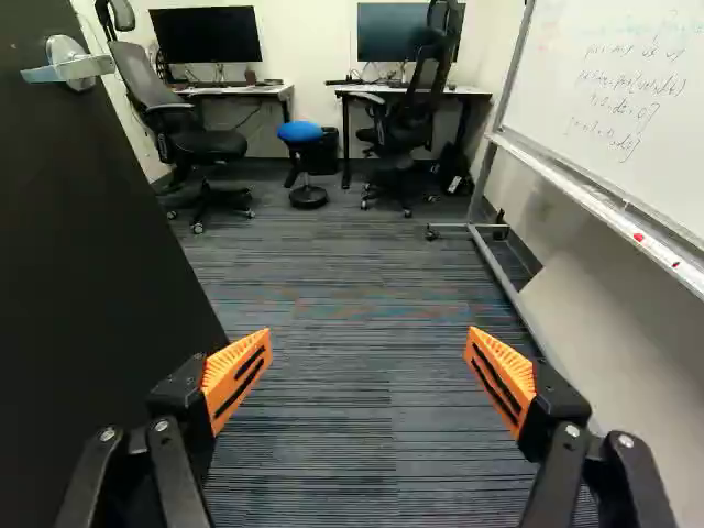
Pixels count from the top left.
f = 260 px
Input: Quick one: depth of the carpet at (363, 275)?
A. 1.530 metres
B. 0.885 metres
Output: A. 1.530 metres
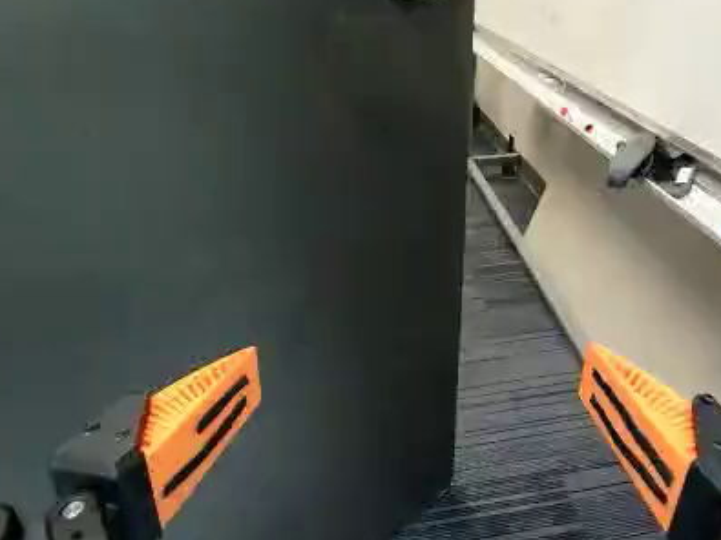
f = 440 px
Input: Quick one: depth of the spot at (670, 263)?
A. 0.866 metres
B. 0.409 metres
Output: A. 0.866 metres
